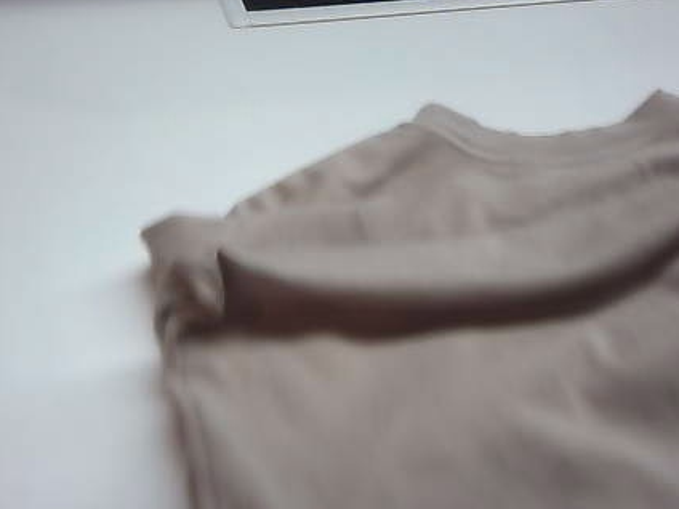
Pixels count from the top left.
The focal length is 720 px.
the spot at pixel column 281, row 111 z distance from camera (cm): 42
the spot at pixel column 518, row 112 z distance from camera (cm): 46
the spot at pixel column 513, row 452 z distance from camera (cm): 30
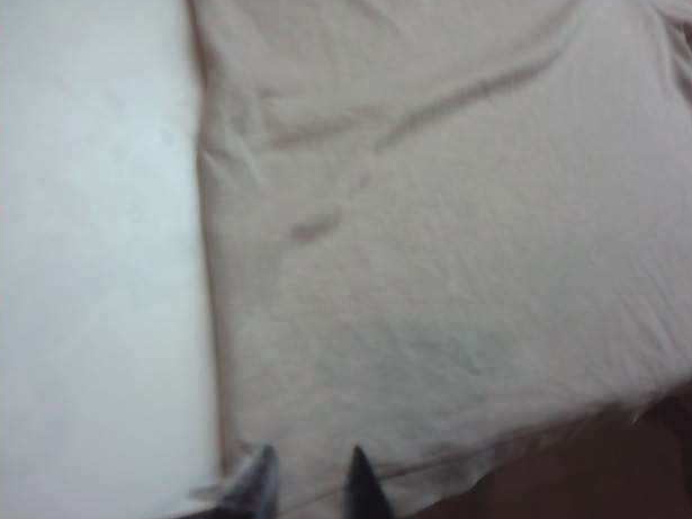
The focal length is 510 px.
the spot at pixel column 257, row 417 z distance from camera (cm): 18
the spot at pixel column 639, row 400 z distance from camera (cm): 30
the spot at pixel column 138, row 125 z distance from camera (cm): 21
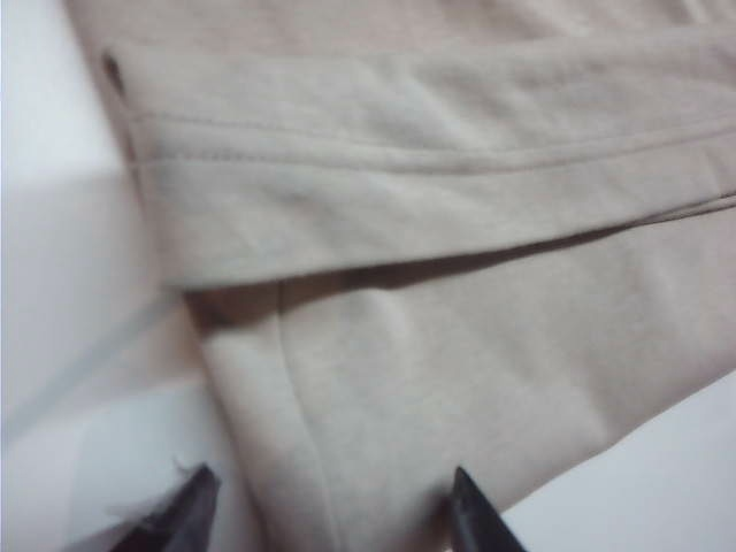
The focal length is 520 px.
the spot at pixel column 627, row 243 z distance from camera (cm): 15
the spot at pixel column 97, row 294 z distance from camera (cm): 10
the spot at pixel column 360, row 515 z distance from camera (cm): 11
